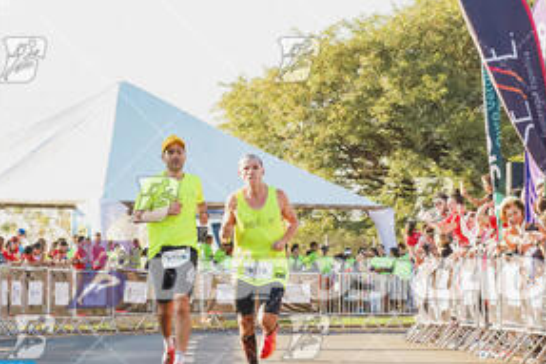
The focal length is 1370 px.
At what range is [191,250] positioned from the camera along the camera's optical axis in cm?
1200

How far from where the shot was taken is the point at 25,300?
94.5ft

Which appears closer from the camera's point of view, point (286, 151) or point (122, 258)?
point (122, 258)

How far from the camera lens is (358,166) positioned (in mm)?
57932

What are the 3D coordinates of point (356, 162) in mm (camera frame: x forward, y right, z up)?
(57785, 3523, 800)

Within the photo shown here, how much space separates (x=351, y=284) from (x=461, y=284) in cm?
1512

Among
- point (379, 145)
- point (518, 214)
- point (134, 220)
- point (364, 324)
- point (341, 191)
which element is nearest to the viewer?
point (134, 220)

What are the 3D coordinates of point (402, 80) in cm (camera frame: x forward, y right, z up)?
(5533, 521, 406)

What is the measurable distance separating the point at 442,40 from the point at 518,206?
125 feet

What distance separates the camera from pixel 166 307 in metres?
12.0

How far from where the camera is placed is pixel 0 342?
81.8 ft

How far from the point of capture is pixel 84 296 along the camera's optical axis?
3196 cm

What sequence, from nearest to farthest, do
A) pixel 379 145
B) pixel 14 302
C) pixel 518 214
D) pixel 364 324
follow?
pixel 518 214 → pixel 14 302 → pixel 364 324 → pixel 379 145

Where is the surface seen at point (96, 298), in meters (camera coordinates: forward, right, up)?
(32.25, -4.14, -2.72)

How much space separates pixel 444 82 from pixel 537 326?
38.8m

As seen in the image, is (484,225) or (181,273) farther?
(484,225)

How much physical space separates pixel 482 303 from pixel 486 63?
11.3ft

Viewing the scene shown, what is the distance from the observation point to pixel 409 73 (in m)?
55.4

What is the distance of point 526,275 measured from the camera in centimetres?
1686

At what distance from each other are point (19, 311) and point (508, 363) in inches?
542

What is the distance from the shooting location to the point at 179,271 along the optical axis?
1186 centimetres

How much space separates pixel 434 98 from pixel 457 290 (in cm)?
3337

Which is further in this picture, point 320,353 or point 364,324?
point 364,324
